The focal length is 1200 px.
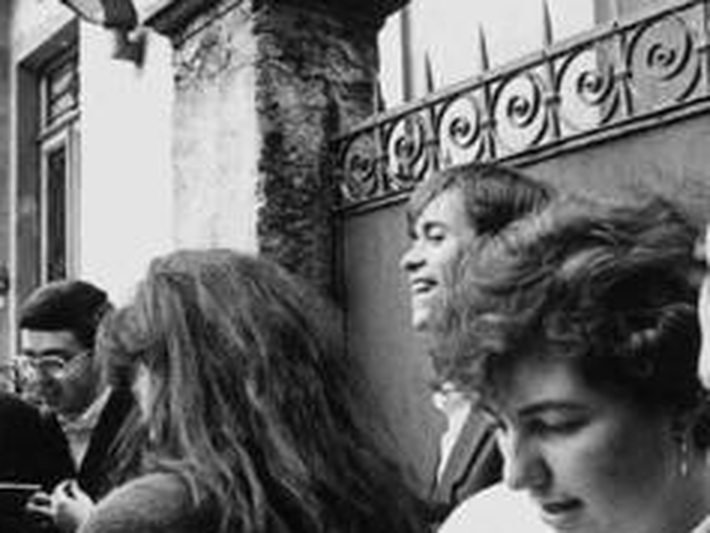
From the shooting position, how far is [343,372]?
6.60 ft

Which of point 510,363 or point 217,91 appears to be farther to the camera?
point 217,91

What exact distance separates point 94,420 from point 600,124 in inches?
67.6

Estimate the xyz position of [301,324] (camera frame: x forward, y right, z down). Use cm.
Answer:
(200, -9, 10)

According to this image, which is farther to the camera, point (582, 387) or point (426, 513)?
point (426, 513)

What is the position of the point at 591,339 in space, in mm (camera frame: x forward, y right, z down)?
(1701, 332, 104)

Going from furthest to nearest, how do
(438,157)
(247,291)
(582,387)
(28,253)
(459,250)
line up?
(28,253), (438,157), (459,250), (247,291), (582,387)

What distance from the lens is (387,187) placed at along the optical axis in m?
4.21

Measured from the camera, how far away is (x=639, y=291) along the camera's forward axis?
1.74 meters

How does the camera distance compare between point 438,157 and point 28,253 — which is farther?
point 28,253

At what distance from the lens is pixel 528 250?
5.86 ft

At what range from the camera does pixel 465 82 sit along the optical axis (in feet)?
12.9

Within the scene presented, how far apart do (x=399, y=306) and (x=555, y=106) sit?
0.91m

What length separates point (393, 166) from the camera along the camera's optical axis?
166 inches

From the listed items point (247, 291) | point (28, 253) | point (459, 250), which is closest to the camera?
point (247, 291)

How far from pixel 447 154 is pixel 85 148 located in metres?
5.33

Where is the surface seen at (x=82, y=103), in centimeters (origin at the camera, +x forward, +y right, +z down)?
(894, -202, -120)

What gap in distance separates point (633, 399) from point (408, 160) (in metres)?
2.51

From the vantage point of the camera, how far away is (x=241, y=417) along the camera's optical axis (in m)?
1.89

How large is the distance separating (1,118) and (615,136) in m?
7.67

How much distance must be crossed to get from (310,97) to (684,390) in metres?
2.89

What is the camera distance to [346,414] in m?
1.97

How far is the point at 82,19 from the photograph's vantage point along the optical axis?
8555 millimetres
